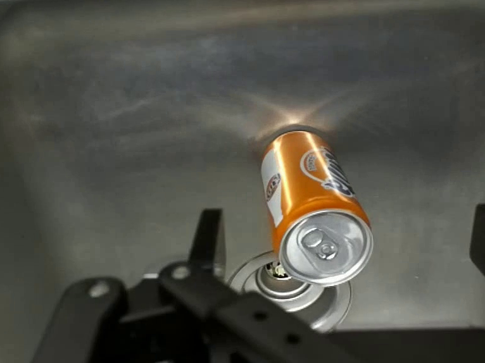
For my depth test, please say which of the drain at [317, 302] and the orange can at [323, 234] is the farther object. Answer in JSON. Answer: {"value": "drain"}
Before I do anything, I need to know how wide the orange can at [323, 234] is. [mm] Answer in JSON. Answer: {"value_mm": 52}
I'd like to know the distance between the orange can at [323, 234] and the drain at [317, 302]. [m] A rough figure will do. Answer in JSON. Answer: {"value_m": 0.20}
